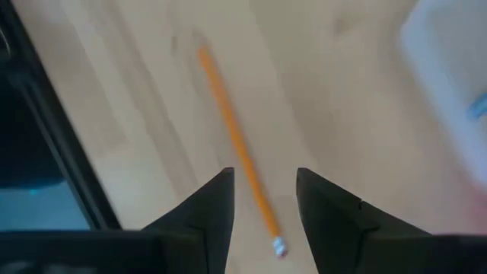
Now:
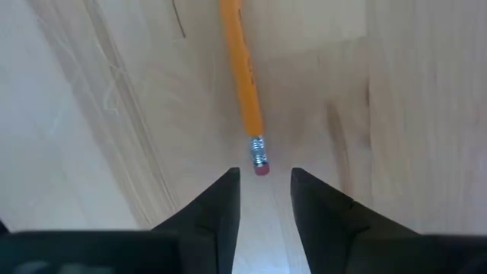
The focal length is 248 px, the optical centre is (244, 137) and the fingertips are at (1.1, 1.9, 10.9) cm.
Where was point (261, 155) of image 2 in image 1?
[282, 247]
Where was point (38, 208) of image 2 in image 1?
out of view
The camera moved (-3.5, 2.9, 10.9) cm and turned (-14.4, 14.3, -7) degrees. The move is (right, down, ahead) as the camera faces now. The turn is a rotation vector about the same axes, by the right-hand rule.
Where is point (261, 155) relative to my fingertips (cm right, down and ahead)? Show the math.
In image 1: (282, 247)
Lens distortion: small
Corrected for the turn = (282, 247) rotated by (14.4, -14.3, 7) degrees = (210, 178)
Shift in x = 210 - 261 = -51 px
Pixels from centre = 210 - 244 = -34 px
Depth = (focal length * move right - pixels from centre * move ahead) / shift = (248 * (-3.5) - (-34) * 10.9) / (-51) = (-868 - (-370.6)) / (-51) = -497.4 / (-51) = 9.8 cm
Right of the camera = (x - centre x) * depth / focal length = (261 - 244) * 9.8 / 248 = 0.7 cm
Down from the camera = (y - centre y) * depth / focal length = (155 - 137) * 9.8 / 248 = 0.7 cm
From the fingertips = (right, down, depth) - fingertips = (0.7, 0.7, 9.8) - (1.1, 1.9, 10.9) = (-0.4, -1.2, -1.1) cm
If I closed now, would that point be between the fingertips? maybe
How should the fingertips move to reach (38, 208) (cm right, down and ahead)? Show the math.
In image 1: out of view, so can't triangulate
Estimated depth ≈ 11.9 cm
Right of the camera = (x - centre x) * depth / focal length = (38 - 244) * 11.9 / 248 = -9.9 cm
Down from the camera = (y - centre y) * depth / focal length = (208 - 137) * 11.9 / 248 = 3.4 cm
From the fingertips = (right, down, depth) - fingertips = (-9.9, 3.4, 11.9) - (1.1, 1.9, 10.9) = (-11.0, 1.5, 1.0) cm
If I closed now, would that point be between the fingertips? no
